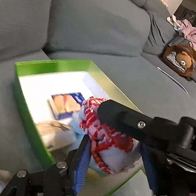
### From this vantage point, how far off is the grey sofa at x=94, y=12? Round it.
Around 46 centimeters

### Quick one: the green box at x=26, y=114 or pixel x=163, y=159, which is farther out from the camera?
The green box at x=26, y=114

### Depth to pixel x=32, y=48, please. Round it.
Around 39 centimeters

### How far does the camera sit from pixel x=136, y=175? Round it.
Around 23 centimeters

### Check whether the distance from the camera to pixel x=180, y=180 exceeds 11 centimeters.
Nope

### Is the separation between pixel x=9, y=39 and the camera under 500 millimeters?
Yep

